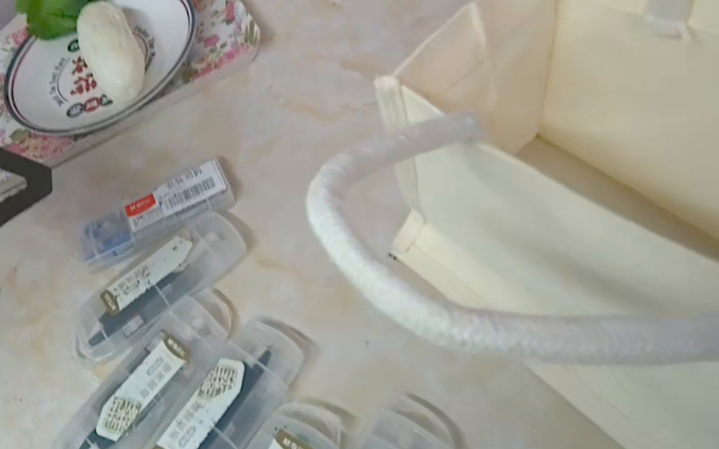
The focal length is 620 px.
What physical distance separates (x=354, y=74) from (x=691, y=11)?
238 millimetres

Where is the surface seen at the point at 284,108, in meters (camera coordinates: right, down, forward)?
(-0.061, -0.087, 0.507)

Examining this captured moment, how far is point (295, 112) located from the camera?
502mm

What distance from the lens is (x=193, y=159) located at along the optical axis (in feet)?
1.60

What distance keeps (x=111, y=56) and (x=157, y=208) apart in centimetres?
14.7

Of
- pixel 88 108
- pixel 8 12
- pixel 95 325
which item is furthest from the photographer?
pixel 8 12

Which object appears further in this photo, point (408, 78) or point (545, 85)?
point (545, 85)

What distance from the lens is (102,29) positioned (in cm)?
50.6

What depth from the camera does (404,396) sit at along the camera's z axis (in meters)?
0.37

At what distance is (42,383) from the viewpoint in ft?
1.27

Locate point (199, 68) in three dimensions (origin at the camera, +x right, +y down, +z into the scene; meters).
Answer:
(-0.140, -0.131, 0.541)

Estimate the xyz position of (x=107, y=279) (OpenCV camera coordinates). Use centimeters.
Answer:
(-18.3, 3.8, 43.0)

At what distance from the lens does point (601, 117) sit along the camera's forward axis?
41.3 centimetres

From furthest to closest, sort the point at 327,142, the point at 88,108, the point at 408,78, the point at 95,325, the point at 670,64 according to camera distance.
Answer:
the point at 88,108 → the point at 327,142 → the point at 95,325 → the point at 670,64 → the point at 408,78

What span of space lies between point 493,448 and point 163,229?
9.43 inches

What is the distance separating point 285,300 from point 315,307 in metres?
0.02

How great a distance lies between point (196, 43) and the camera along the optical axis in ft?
1.84

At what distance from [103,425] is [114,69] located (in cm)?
28.2

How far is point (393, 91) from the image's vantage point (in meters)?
0.30

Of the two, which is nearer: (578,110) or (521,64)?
(521,64)

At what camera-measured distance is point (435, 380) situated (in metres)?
0.38

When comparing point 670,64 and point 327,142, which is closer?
point 670,64

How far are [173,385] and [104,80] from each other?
266 millimetres
